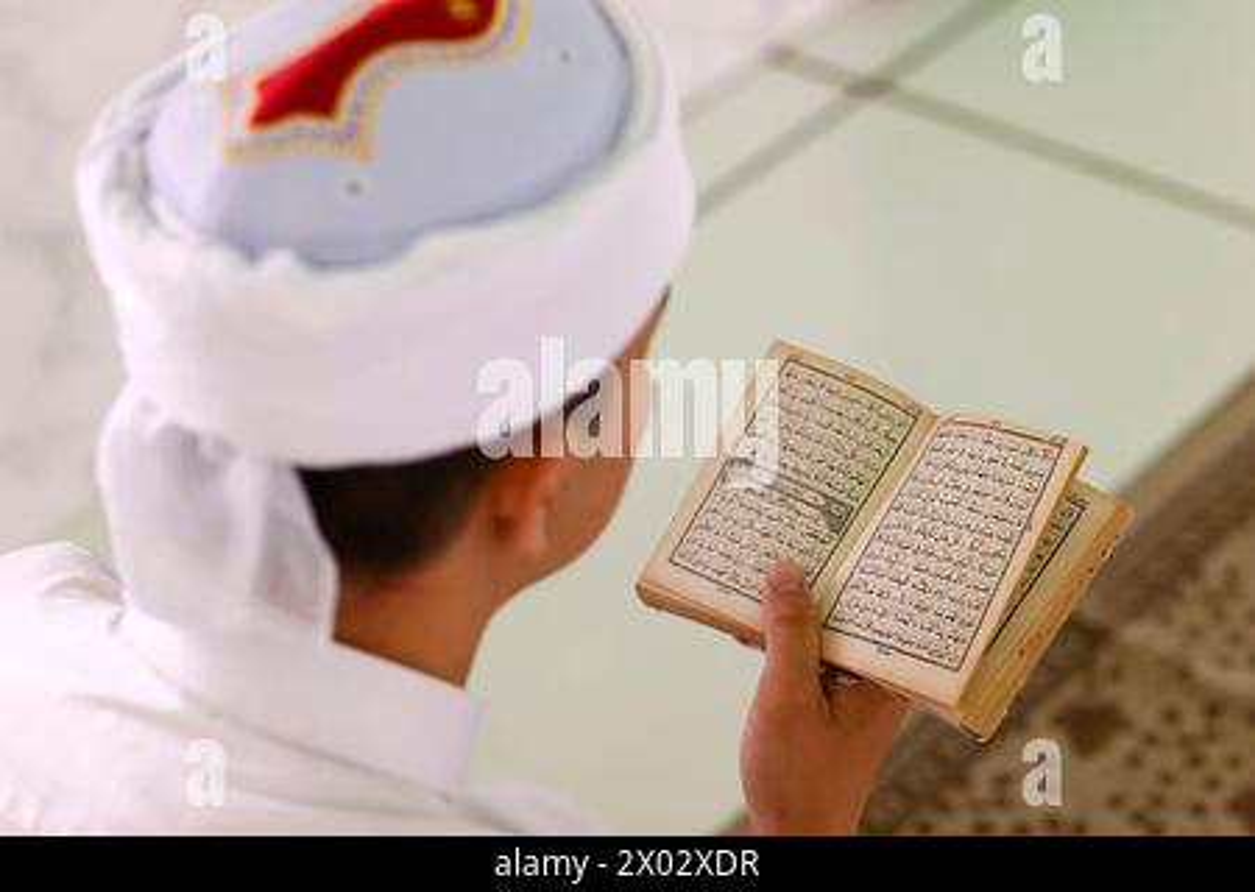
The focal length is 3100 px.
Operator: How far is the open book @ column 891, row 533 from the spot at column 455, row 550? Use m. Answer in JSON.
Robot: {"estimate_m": 0.25}
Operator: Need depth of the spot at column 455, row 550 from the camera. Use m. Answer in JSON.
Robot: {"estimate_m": 1.22}
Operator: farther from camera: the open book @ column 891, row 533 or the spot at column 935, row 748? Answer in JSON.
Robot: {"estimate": "spot at column 935, row 748"}
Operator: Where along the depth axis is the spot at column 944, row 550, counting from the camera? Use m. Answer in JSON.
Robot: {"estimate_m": 1.37}
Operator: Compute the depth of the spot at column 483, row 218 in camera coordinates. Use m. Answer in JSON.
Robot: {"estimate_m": 1.15}
